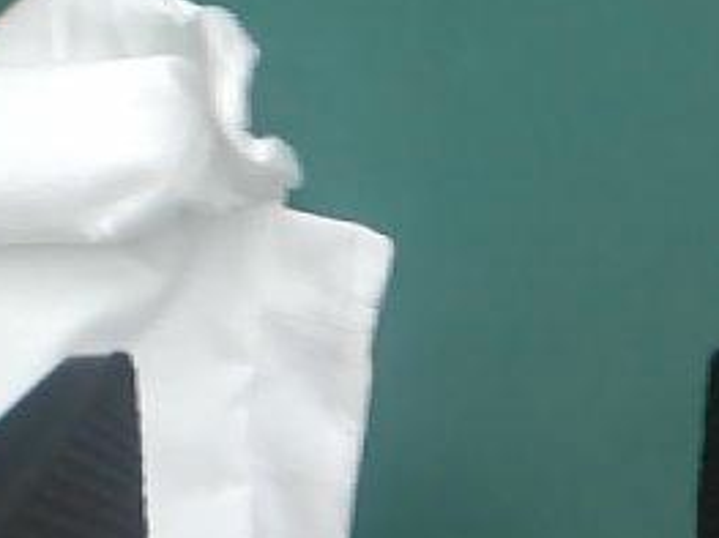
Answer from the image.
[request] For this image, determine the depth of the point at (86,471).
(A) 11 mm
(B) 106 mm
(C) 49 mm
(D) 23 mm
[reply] B
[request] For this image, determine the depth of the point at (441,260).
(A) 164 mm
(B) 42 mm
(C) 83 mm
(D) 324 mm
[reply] D
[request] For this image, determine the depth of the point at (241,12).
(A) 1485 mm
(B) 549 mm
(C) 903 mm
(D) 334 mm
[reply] D
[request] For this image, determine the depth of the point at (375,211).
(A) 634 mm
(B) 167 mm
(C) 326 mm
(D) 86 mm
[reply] C
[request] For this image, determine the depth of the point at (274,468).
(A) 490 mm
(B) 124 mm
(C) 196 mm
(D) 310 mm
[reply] D
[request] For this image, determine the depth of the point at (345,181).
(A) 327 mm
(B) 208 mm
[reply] A
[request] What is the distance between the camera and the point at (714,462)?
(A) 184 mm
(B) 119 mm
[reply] B
